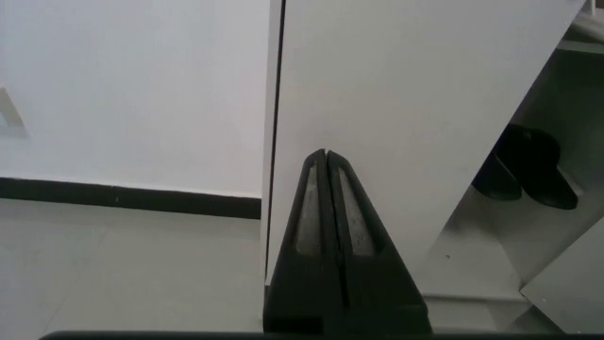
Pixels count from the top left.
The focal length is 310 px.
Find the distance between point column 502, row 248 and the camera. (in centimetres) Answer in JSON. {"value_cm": 58.2}
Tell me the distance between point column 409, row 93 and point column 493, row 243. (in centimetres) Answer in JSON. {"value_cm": 47.4}
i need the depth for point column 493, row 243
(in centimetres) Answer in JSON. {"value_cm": 59.0}
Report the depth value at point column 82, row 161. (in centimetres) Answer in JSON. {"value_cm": 63.5}
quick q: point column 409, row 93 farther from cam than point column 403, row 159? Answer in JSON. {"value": false}
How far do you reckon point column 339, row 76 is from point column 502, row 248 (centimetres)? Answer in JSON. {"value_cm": 53.3}
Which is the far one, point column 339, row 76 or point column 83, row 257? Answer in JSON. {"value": "point column 83, row 257"}
